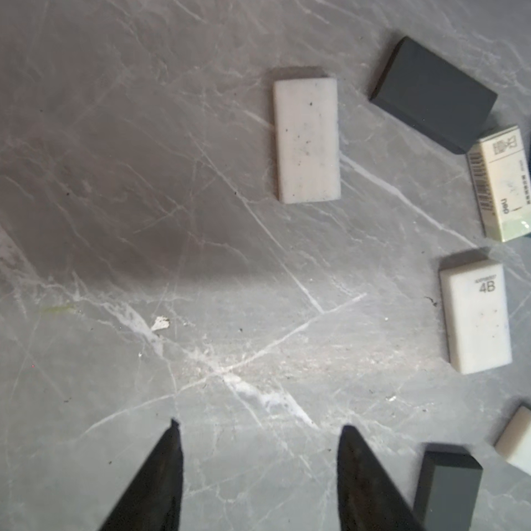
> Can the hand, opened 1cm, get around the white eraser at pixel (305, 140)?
No
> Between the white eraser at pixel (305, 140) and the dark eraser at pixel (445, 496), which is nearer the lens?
The white eraser
